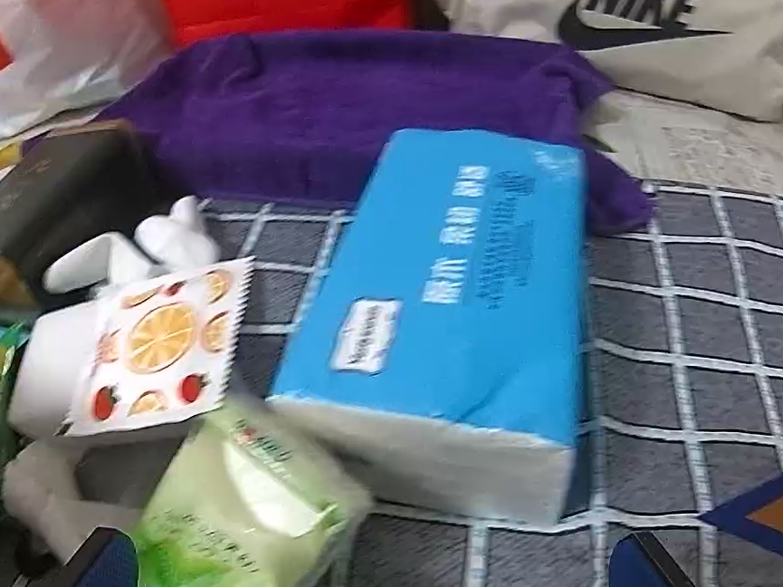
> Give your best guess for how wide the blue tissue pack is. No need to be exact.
About 83mm.
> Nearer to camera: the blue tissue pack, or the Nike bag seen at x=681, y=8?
Going with the blue tissue pack.
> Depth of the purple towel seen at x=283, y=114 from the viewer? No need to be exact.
Maybe 372mm.
